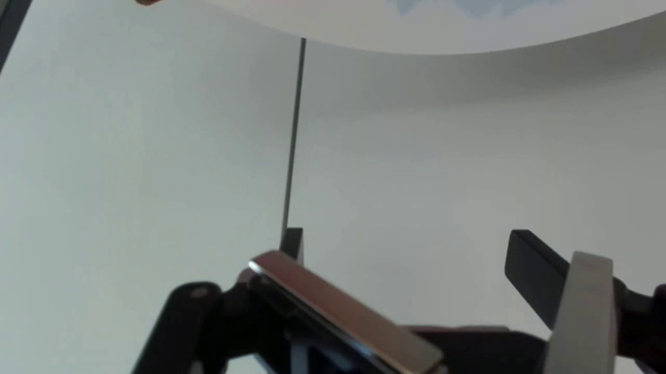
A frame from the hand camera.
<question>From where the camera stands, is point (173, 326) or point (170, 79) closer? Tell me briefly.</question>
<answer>That would be point (173, 326).</answer>
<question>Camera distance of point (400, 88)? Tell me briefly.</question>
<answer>Roughly 0.721 meters from the viewpoint.</answer>
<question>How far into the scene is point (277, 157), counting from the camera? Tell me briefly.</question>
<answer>Point (277, 157) sits about 0.741 meters away.</answer>
